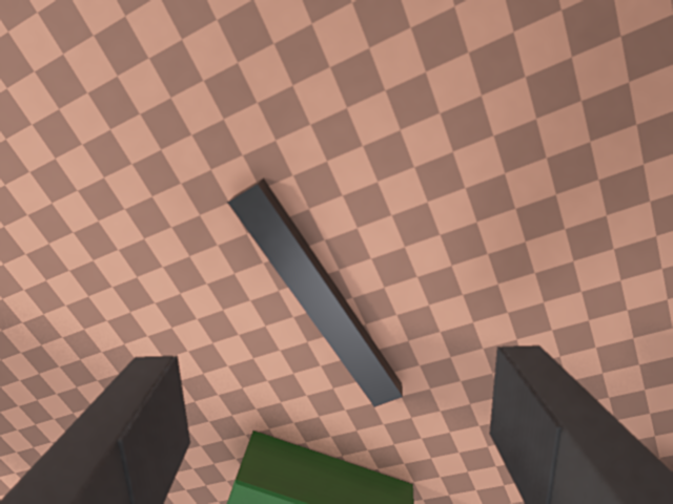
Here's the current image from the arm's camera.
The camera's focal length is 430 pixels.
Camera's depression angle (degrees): 64°
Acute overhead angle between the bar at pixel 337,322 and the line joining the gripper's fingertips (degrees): 60°
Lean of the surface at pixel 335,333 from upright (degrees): 90°
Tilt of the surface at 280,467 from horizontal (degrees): 90°
